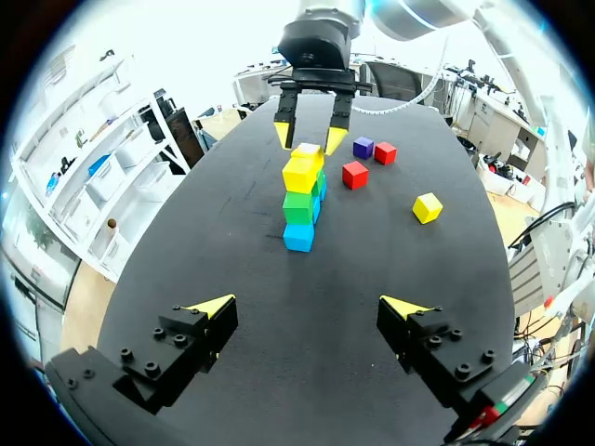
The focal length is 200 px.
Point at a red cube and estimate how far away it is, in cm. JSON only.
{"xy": [354, 172], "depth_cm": 29.0}
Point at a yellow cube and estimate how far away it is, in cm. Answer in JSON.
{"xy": [426, 208], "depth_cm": 23.5}
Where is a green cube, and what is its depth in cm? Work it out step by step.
Position in the image: (298, 204)
Opposite edges: (297, 193), (297, 224)
Size in pixels = 224 − 193 = 31 px
Real size ≈ 3.6 cm
Distance = focal length × real size / size in pixels = 200 × 3.6 / 31 = 23.2 cm
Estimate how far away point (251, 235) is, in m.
0.28
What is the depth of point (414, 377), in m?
0.14
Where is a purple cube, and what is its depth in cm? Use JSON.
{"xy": [363, 144], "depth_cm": 33.5}
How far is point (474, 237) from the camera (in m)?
0.22
